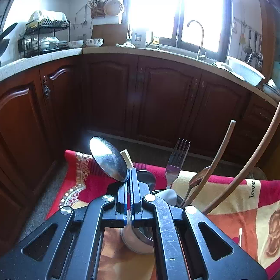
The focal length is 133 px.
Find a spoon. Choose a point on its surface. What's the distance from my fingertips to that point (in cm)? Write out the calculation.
Where the fingertips would meet: at (126, 176), depth ≈ 13.1 cm
Spoon: at (108, 159), depth ≈ 9.4 cm
Forward = object depth − fingertip depth = 9.4 − 13.1 = -3.7 cm
Right of the fingertips ≈ -1.3 cm
Down from the fingertips ≈ -2.2 cm
Total distance = √(forward² + right² + down²) = √((-3.7)² + (-1.3)² + (-2.2)²) = 4.5 cm
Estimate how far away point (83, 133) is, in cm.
116.2
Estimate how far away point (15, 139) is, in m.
0.449
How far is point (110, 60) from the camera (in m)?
0.751
